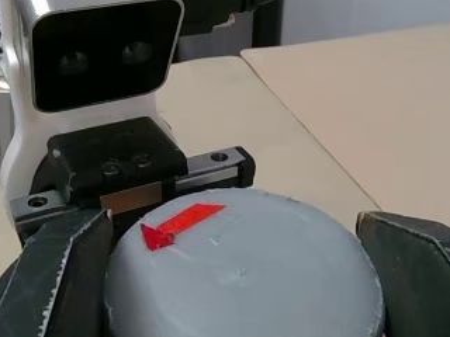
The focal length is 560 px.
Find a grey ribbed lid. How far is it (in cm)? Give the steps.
Location: (246, 325)
Opposite edges: (108, 314), (383, 314)
Size in the image = 383 − 108 = 275 px
True size ≈ 4.2 cm
Distance from the camera = focal length × true size / size in the image = 560 × 4.2 / 275 = 8.6 cm
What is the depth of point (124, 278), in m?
0.092
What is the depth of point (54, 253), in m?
0.078
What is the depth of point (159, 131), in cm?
16.8
